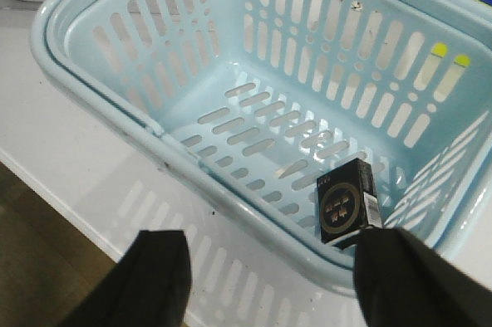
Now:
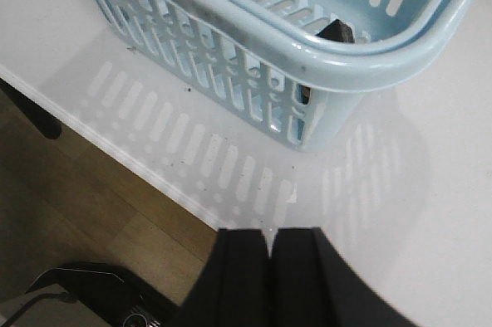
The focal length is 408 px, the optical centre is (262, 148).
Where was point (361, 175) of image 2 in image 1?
hidden
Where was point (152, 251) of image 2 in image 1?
hidden
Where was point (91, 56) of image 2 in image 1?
[123, 175]
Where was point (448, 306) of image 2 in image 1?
out of view
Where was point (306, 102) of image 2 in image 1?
hidden
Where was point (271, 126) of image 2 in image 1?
hidden
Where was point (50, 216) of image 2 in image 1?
[70, 277]
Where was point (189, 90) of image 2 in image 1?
[213, 213]
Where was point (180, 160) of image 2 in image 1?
[202, 287]
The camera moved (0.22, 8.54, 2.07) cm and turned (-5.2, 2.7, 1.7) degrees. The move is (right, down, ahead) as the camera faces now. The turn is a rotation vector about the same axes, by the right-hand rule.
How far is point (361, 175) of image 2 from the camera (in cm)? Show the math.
In image 1: hidden, so can't triangulate
Estimated depth ≈ 36.8 cm
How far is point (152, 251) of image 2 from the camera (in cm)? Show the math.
In image 1: hidden, so can't triangulate
Estimated depth ≈ 112.2 cm
